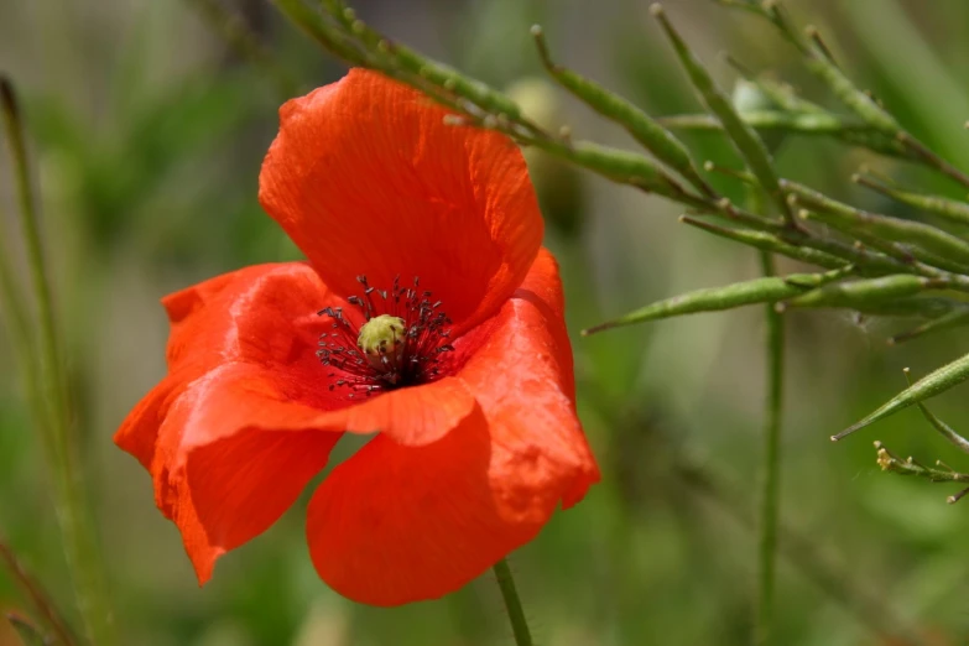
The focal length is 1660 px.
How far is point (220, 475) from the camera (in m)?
0.214
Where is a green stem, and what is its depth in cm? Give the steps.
Position in the image: (770, 451)
Edges: (759, 191), (766, 644)
Size in the image = sqrt((766 - 759)**2 + (644 - 191)**2) = 453 px
Physical size ~ 6.3 cm
Depth = focal length * physical size / size in the image = 1660 * 6.3 / 453 = 23.1 cm
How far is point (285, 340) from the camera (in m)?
0.251
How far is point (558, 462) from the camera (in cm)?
19.2
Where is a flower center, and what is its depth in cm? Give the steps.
Position in the image: (386, 339)
Edges: (322, 361), (448, 318)
Size in the image = sqrt((448 - 322)**2 + (361 - 318)**2) = 133 px
Physical size ~ 2.1 cm
Depth = focal length * physical size / size in the image = 1660 * 2.1 / 133 = 26.2 cm
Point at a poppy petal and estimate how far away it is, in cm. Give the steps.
Position in the image: (256, 407)
Edges: (152, 477), (454, 378)
Size in the image = sqrt((454 - 152)**2 + (477 - 378)**2) = 318 px
Physical size ~ 4.2 cm
Depth = focal length * physical size / size in the image = 1660 * 4.2 / 318 = 21.9 cm
